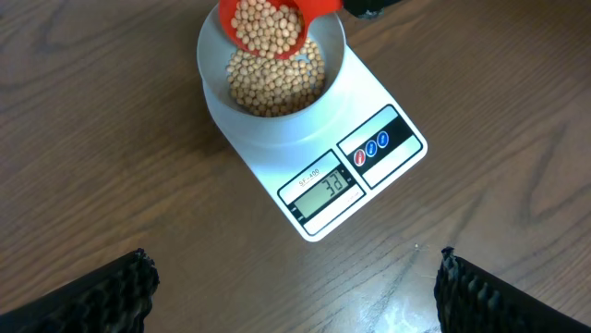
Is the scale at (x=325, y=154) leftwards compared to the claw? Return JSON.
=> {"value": false}
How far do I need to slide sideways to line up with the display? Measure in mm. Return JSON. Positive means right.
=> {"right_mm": 34}
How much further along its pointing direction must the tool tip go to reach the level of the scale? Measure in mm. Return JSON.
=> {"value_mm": 192}
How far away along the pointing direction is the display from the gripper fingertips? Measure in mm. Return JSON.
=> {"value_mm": 179}
